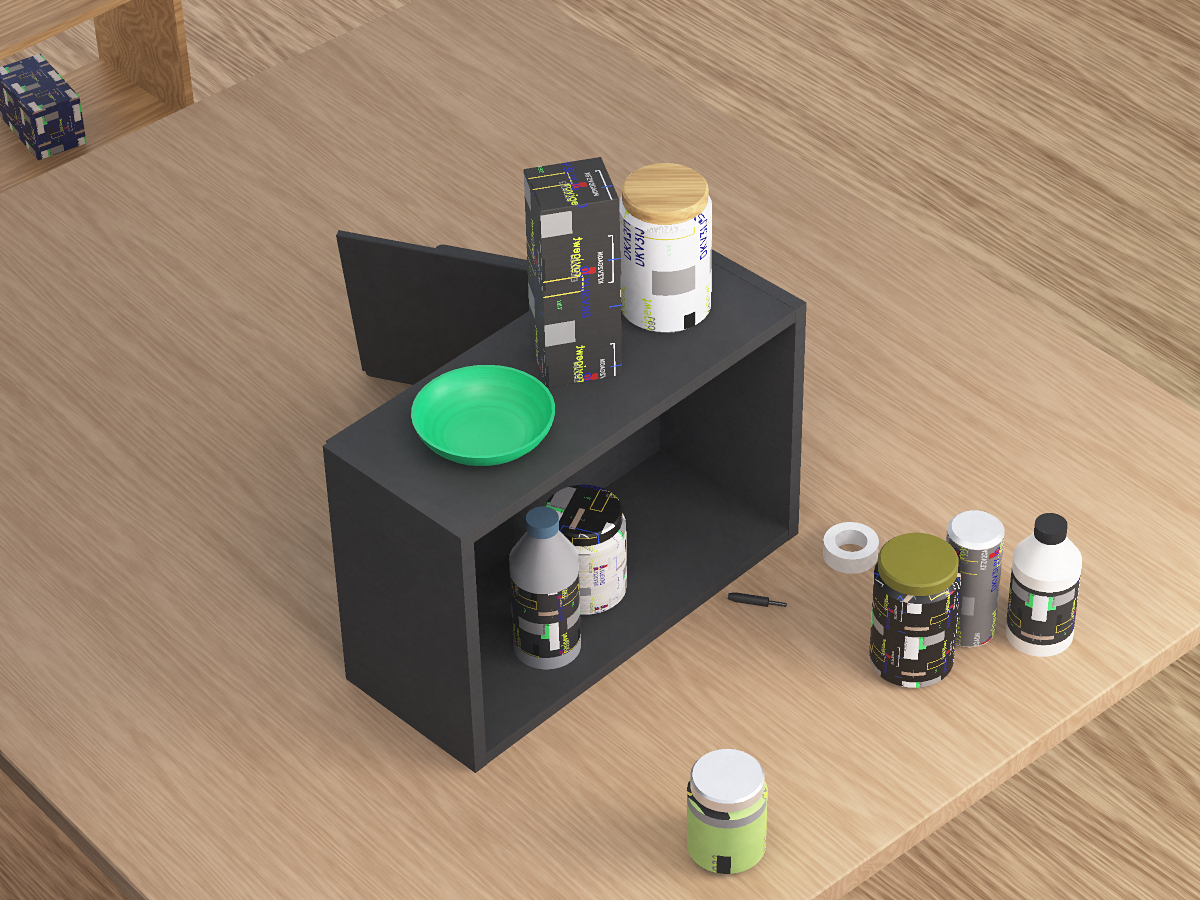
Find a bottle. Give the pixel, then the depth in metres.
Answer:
[545, 593], 2.799 metres

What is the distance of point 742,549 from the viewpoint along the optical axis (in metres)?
2.983

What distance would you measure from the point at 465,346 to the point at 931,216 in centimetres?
158.3

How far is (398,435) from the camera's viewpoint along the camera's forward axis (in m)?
2.698

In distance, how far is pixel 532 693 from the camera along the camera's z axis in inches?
111.80

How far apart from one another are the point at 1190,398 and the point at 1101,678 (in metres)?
1.439

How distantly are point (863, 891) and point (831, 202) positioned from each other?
80.5 cm

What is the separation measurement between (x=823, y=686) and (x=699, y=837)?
25.8 centimetres

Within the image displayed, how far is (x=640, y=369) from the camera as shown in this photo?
9.061 ft

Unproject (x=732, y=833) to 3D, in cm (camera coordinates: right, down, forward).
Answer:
(11.5, 33.2, 264.7)

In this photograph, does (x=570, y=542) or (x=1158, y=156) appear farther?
(x=1158, y=156)

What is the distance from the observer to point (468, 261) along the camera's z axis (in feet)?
9.905

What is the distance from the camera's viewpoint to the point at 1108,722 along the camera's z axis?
3767mm

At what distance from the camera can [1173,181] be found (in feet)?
15.134

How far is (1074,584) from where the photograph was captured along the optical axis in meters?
2.839

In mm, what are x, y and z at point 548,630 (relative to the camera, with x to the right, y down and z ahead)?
(-48, 167, 2830)
